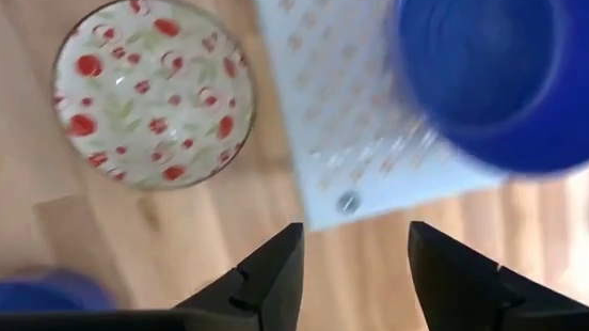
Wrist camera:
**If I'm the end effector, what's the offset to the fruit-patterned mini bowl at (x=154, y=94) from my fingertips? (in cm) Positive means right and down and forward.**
[-14.6, -2.2, +17.6]

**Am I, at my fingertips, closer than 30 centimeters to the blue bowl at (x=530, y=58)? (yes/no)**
yes

